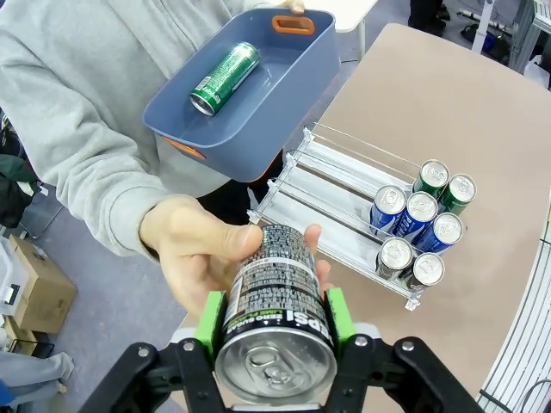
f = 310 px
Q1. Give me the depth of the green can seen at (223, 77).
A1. 45.0 cm

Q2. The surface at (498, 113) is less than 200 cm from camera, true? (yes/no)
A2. Yes

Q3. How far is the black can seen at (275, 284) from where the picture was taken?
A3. 12.9 cm

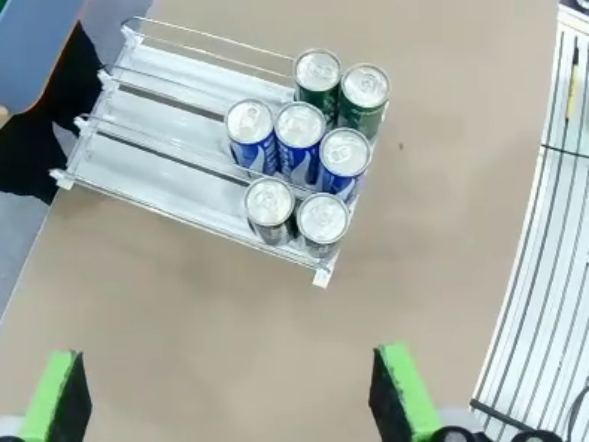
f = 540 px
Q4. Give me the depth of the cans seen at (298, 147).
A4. 53.6 cm

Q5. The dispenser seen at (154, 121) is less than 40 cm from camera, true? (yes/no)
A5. No

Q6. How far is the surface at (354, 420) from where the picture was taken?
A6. 61.2 cm

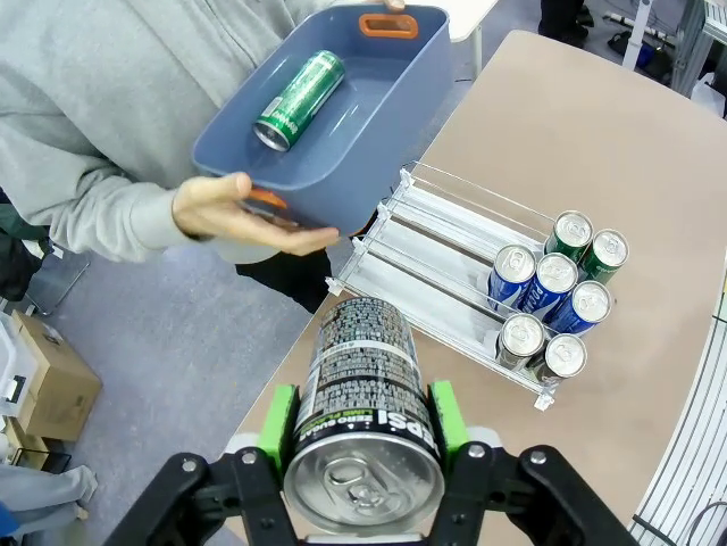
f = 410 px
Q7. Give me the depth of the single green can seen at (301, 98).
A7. 44.7 cm

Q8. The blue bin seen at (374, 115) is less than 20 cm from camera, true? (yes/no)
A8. No

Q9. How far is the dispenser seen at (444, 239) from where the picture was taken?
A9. 64.9 cm

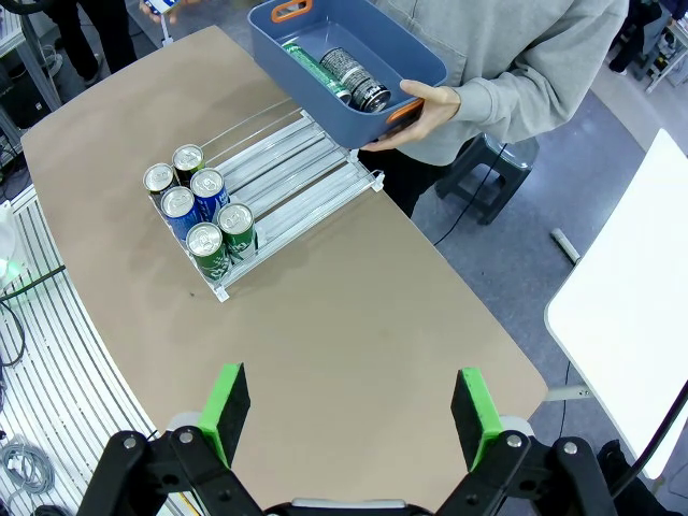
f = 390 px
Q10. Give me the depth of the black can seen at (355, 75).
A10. 50.8 cm

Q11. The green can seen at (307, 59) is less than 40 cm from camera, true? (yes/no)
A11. No

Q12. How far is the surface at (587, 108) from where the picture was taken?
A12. 232.0 cm

